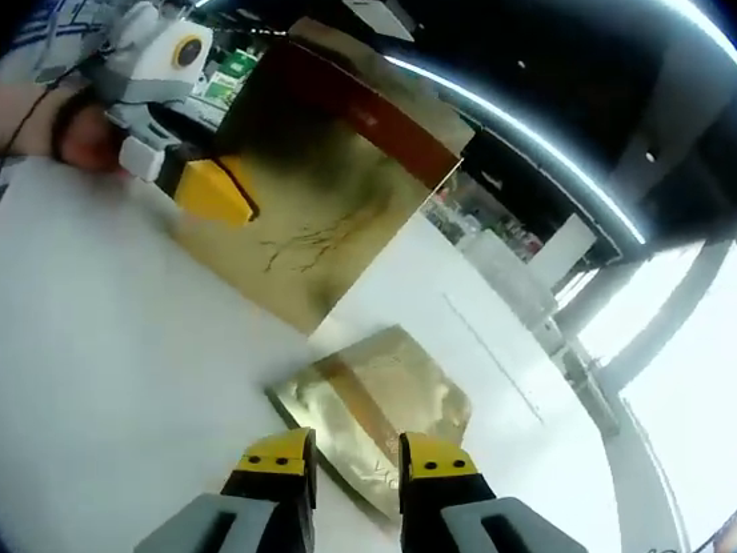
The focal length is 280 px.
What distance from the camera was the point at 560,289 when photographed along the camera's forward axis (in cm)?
466.5

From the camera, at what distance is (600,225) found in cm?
380.0

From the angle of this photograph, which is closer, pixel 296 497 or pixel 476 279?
pixel 296 497

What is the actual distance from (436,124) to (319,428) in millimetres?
169

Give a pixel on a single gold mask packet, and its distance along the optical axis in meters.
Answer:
[380, 396], 0.180 meters

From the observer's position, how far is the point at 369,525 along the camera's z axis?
101mm

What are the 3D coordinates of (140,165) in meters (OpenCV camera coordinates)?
(-0.126, -0.065, 0.110)

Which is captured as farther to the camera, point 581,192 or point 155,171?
point 581,192

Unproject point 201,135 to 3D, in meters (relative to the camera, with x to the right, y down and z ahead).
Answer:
(-0.111, -0.098, 0.150)

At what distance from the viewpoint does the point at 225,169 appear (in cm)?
14.2

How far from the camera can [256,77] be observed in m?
0.116

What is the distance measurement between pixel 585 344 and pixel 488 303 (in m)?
3.025

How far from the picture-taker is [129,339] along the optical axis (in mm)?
97

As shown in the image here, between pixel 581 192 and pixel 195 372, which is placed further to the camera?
pixel 581 192

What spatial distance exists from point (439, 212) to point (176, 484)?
12.298 feet

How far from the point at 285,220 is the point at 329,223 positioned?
26mm

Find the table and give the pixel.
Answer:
(87,341)

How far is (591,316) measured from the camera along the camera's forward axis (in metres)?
3.090

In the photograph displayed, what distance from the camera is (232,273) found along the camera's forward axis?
0.172 m
